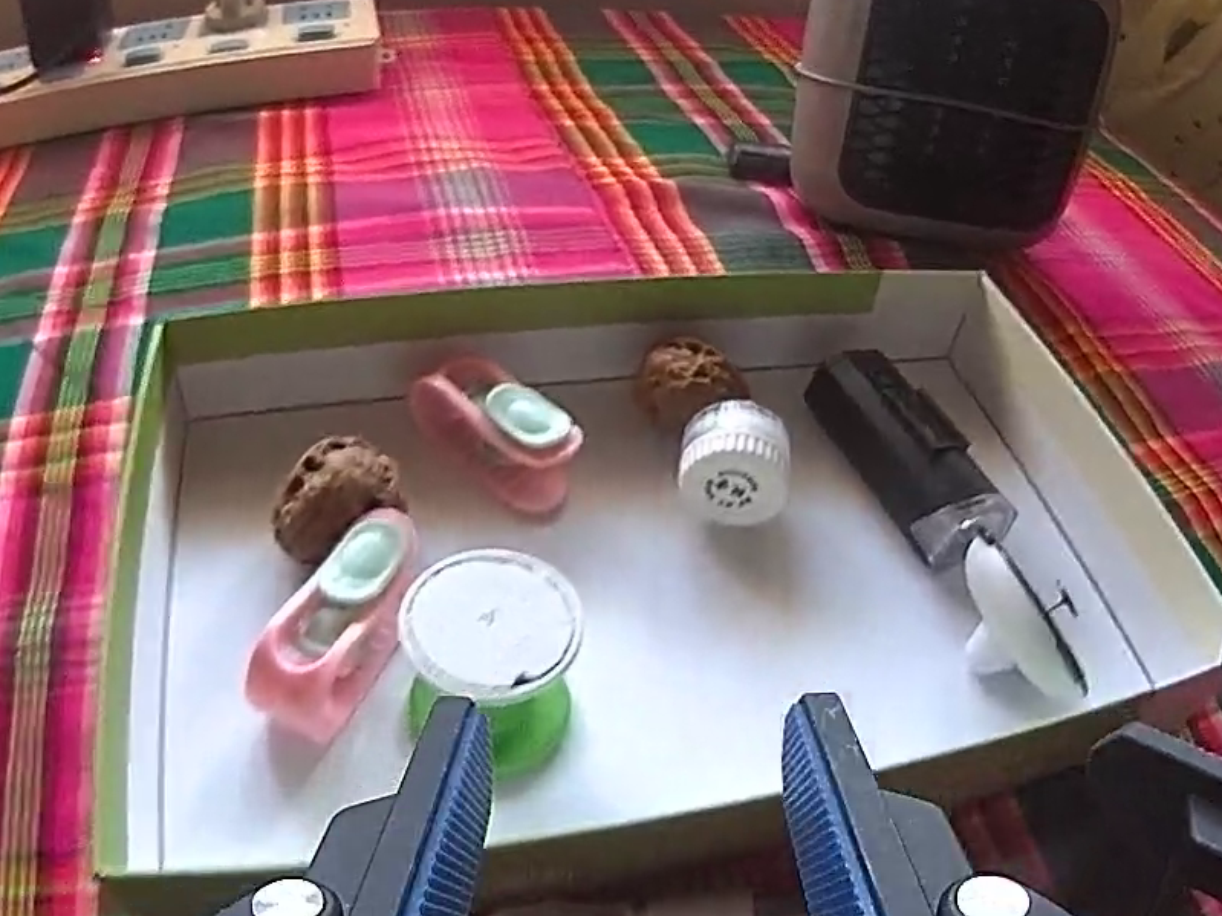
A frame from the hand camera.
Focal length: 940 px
Q: Should the white cap seen at (739, 453) go down or up in the frame in order to reach the shallow white box seen at (705, 632)?
A: down
Q: Do you think the white cap seen at (739, 453) is narrow enough for the gripper fingers if they open to 2 in?
A: yes
